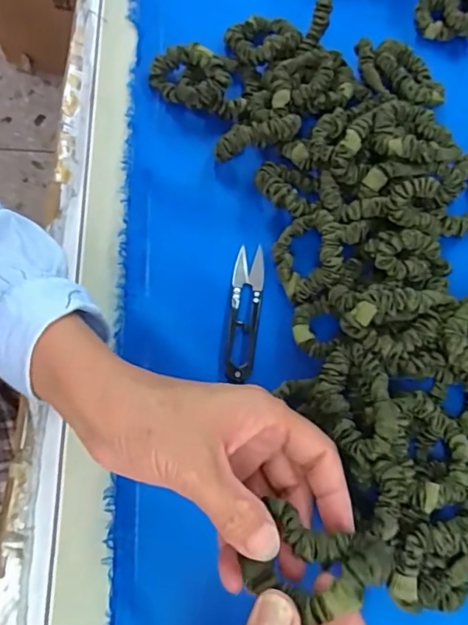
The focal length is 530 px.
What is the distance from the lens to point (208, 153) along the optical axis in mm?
426

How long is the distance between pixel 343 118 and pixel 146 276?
196 millimetres

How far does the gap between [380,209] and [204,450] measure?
218mm

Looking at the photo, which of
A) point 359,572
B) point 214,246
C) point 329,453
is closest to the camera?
point 359,572

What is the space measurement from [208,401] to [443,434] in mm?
168

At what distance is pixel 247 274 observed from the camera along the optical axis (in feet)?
1.30

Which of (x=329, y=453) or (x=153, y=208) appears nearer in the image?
(x=329, y=453)

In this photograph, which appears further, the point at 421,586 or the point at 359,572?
the point at 421,586

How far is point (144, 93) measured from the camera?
433 millimetres

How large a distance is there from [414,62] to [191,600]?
450mm

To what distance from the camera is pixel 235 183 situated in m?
0.42

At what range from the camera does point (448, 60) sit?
0.47 m

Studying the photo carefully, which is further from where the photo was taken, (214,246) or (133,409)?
(214,246)

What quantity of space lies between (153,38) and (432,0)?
0.807 feet

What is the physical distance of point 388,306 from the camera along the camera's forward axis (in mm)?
337

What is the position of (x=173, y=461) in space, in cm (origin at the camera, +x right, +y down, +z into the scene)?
(-2.8, 6.8, 24.3)

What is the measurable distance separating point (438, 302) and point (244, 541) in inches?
7.72

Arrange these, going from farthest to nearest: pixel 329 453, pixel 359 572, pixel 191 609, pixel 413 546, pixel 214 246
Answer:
pixel 214 246, pixel 191 609, pixel 413 546, pixel 329 453, pixel 359 572

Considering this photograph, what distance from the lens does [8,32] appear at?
1.15 metres

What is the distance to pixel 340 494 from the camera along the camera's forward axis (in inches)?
10.56

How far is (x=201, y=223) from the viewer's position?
1.335 feet

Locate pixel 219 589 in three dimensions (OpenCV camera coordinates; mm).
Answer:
(-10, 182, 349)

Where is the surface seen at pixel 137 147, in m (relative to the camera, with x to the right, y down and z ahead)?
(-0.076, -0.130, 0.416)
